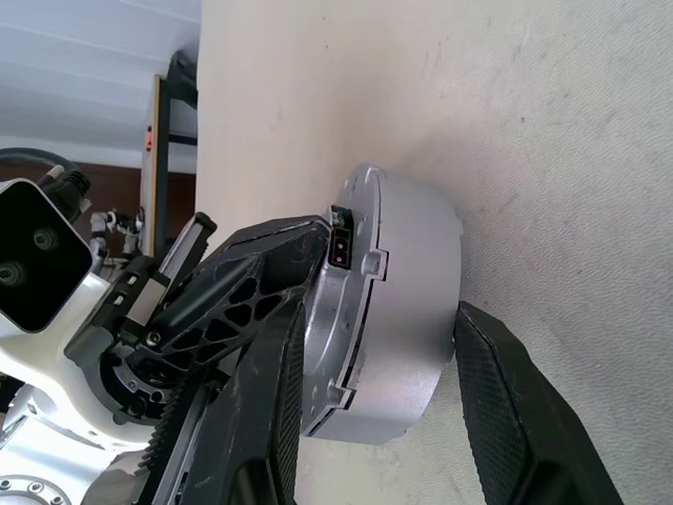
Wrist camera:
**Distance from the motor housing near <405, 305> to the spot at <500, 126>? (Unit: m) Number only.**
0.061

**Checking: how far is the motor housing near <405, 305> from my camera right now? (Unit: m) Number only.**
0.098

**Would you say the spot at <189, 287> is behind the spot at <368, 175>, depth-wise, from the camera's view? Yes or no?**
Yes

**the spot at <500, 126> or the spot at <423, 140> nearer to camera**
spot at <500, 126>

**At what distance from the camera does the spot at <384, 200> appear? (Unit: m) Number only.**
0.111

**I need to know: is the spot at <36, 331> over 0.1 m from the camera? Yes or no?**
Yes

